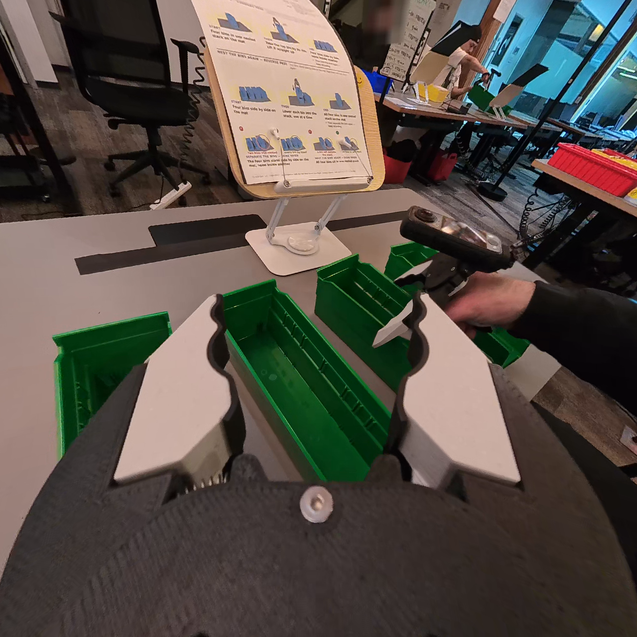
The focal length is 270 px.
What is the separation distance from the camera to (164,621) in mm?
37

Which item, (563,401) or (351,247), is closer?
(351,247)

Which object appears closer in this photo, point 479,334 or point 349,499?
point 349,499

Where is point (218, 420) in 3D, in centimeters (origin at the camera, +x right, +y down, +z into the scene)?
(-2.6, 2.6, 6.8)

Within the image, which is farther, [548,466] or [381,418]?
[381,418]

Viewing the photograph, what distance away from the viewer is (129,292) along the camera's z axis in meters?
0.450

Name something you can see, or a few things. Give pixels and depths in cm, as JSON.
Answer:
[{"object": "instruction sheet", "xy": [286, 93], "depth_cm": 45.4}, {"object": "grey bench", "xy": [51, 275], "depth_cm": 43.8}, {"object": "white stand", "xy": [300, 246], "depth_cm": 62.5}]

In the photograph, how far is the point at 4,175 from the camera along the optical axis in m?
1.480

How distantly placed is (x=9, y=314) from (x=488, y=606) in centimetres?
57.9

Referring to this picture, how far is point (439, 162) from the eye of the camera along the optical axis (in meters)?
3.245

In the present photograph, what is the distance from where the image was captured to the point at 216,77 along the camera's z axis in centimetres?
39.6

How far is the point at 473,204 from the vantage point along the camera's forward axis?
3.154 m

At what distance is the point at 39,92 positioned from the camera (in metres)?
2.473

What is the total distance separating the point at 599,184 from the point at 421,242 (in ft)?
6.119

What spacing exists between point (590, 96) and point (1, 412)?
831.2cm

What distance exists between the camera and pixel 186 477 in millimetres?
61

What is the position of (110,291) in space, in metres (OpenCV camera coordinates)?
(-0.346, -0.046, 0.445)

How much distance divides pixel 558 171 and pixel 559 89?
583.1 centimetres
